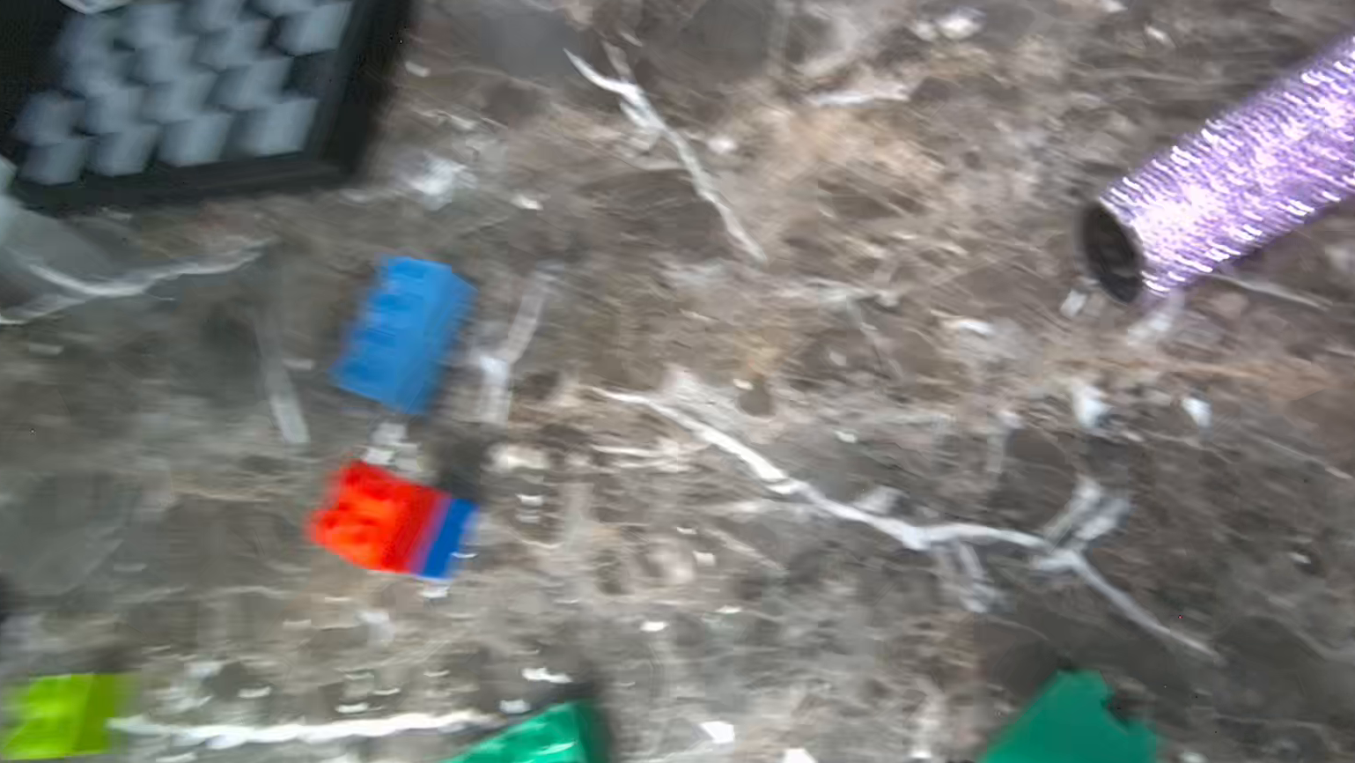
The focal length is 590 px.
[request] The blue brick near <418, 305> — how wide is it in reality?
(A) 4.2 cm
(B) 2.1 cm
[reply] (A) 4.2 cm
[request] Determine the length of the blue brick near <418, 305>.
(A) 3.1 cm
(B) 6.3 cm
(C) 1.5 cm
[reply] (B) 6.3 cm
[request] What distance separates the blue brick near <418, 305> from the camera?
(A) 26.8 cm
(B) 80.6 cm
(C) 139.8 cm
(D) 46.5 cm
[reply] (A) 26.8 cm
